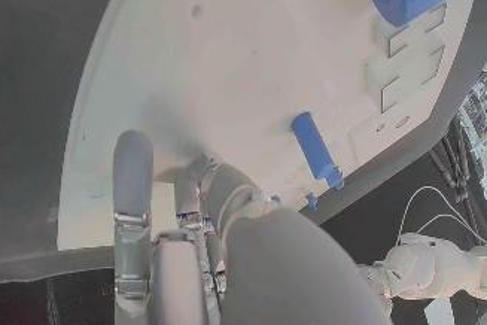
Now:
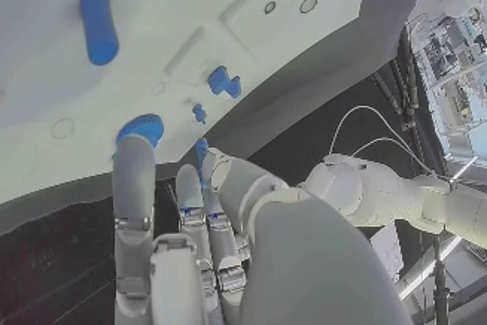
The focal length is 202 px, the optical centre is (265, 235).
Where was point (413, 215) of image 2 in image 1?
[472, 285]
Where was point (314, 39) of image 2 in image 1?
[397, 139]
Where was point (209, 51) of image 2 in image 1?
[334, 155]
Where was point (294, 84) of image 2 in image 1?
[371, 170]
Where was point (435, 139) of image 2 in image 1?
[485, 205]
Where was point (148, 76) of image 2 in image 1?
[289, 169]
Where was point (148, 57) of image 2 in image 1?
[297, 156]
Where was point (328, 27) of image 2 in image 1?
[408, 130]
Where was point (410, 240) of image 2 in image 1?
[464, 310]
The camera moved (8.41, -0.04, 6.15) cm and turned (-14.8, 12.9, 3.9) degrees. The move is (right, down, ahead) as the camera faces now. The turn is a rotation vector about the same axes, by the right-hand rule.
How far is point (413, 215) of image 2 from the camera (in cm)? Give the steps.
In image 1: (472, 285)
Lens distortion: too large to triangulate
Depth: about 39.5 cm
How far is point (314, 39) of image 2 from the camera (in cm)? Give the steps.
In image 1: (397, 139)
Lens distortion: too large to triangulate
Depth: about 24.0 cm
